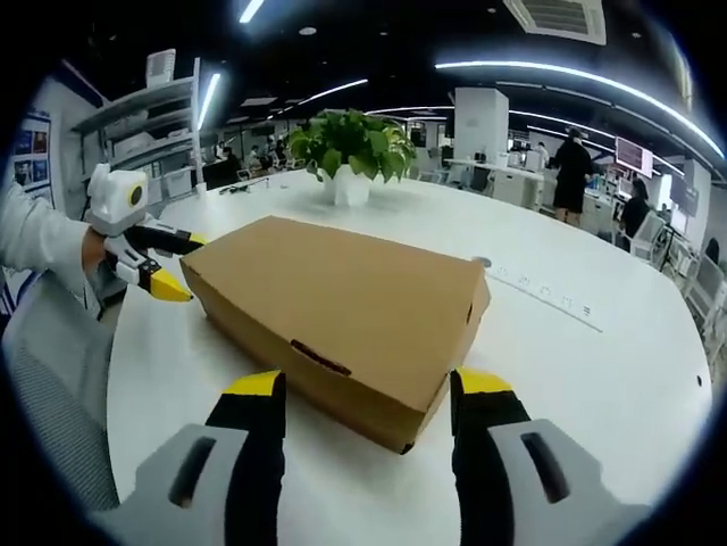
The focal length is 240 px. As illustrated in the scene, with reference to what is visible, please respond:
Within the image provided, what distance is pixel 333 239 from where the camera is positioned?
0.24 meters

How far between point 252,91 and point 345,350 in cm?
668.7

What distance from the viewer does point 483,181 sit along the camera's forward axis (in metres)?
3.90

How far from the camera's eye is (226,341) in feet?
0.77

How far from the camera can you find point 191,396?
165mm

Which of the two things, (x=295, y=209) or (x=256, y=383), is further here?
(x=295, y=209)

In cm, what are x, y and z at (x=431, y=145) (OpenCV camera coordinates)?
(168.6, -316.2, 537.9)

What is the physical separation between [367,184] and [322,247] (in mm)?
535

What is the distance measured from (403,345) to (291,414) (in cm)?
12.4

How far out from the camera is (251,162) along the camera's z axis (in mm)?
5186

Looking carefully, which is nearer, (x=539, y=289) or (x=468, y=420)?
(x=468, y=420)

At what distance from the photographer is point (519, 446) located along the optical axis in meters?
0.04

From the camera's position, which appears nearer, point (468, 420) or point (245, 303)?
point (468, 420)

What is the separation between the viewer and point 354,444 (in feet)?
0.48

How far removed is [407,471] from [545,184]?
3066 mm

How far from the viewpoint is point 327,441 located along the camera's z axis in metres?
0.15

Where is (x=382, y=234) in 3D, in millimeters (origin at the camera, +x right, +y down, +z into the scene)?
(36, -71, 497)

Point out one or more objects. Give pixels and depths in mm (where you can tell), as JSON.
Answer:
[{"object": "box", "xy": [341, 298], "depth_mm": 159}, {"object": "plant", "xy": [347, 148], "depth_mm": 569}, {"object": "small round socket", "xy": [484, 262]}]
